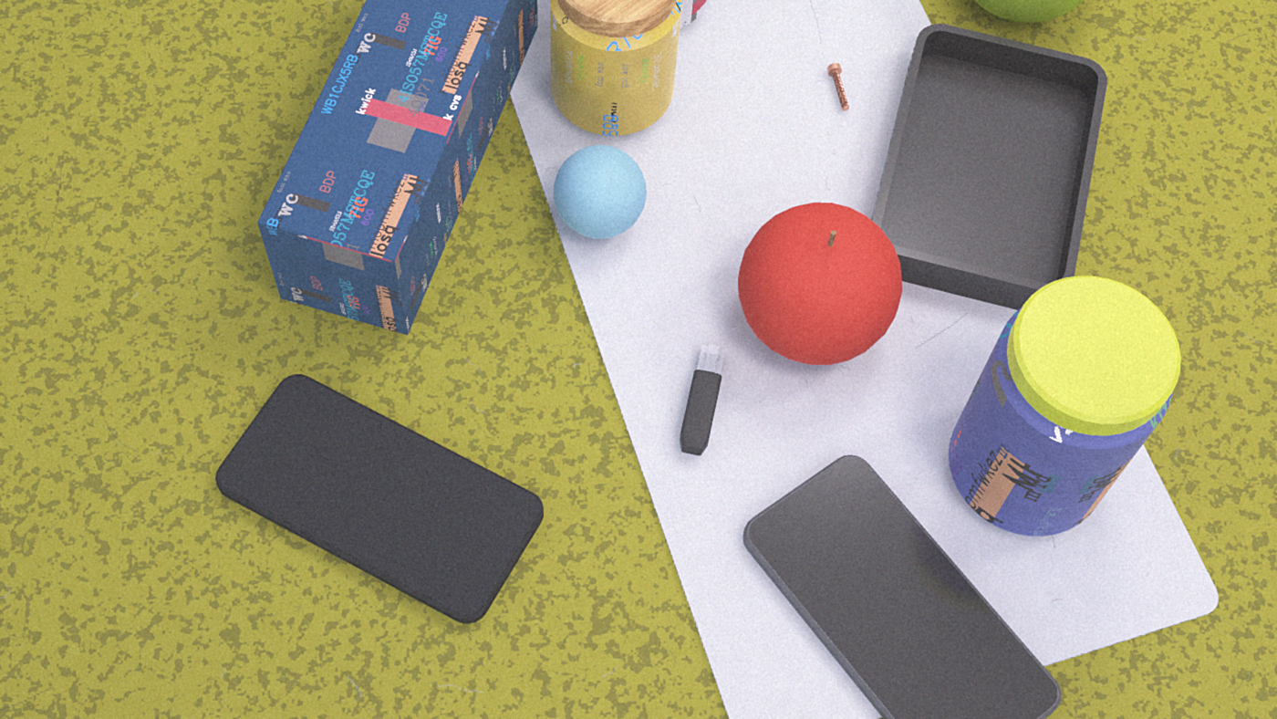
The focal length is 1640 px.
Prompt: The phone near x=894, y=603 vs the bolt near x=835, y=75, which is nearer the lens?
Response: the phone

Prompt: Which is further off, the surface at x=1162, y=390 or the surface at x=960, y=232?
Response: the surface at x=960, y=232

Prompt: Which is further into the scene, the surface at x=1147, y=361 or the ball near x=599, y=192?
Response: the ball near x=599, y=192

Prompt: What's the z-distance of the surface at x=423, y=268 from the camera?
Response: 79.2 centimeters

